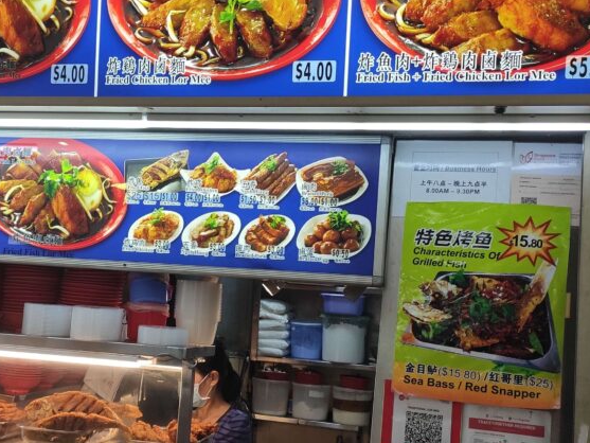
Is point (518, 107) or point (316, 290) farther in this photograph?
point (316, 290)

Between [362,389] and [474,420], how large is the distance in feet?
9.68

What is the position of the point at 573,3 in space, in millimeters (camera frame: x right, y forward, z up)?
(1054, 3045, 829)

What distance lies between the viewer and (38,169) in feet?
12.6

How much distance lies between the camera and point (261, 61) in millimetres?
3290

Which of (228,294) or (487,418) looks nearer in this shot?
(487,418)

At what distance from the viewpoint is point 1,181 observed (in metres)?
3.86

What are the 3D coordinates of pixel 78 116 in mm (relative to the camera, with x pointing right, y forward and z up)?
(-1021, 3563, 498)

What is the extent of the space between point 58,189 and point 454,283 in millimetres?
1966

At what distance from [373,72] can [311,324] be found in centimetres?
322

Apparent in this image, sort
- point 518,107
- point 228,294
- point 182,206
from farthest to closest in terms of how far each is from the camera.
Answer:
point 228,294, point 182,206, point 518,107

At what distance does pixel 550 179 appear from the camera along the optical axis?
3473 millimetres

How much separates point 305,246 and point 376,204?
0.37 m

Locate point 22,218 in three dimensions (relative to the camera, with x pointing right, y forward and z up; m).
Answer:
(-1.38, 3.81, 0.01)

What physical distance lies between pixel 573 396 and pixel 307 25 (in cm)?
192

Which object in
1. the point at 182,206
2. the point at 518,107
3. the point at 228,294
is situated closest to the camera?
the point at 518,107

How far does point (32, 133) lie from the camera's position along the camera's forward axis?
3.90 meters

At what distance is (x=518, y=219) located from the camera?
11.2 feet

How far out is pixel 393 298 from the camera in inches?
139

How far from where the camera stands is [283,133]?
3.66 m

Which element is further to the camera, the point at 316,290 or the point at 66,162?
the point at 316,290

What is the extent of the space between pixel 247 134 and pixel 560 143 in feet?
4.63

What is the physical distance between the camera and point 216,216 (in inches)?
143
